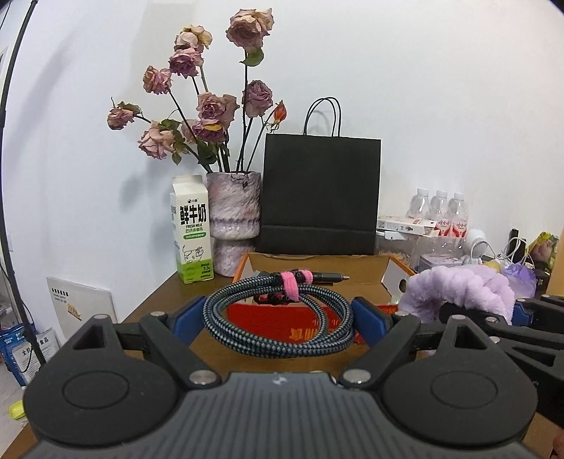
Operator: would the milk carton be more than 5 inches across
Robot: nope
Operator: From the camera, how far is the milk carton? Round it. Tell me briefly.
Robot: 20 inches, roughly.
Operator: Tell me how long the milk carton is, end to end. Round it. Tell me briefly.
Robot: Maybe 9 inches.
